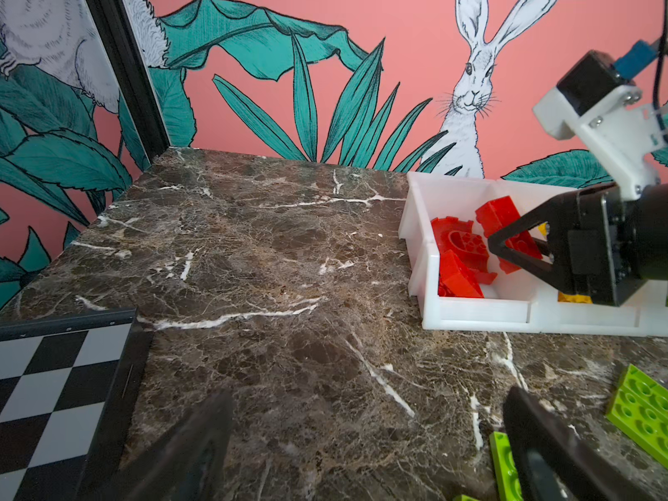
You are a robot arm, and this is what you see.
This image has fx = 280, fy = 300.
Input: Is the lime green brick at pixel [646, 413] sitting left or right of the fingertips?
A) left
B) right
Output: B)
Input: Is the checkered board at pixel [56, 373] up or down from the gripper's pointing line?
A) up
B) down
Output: B)
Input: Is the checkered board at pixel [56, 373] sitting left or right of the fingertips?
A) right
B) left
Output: B)
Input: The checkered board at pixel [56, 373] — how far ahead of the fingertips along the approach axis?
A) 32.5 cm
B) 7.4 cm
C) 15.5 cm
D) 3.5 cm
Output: B)
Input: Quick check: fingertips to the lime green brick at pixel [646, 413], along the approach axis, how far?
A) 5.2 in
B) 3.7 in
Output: B)
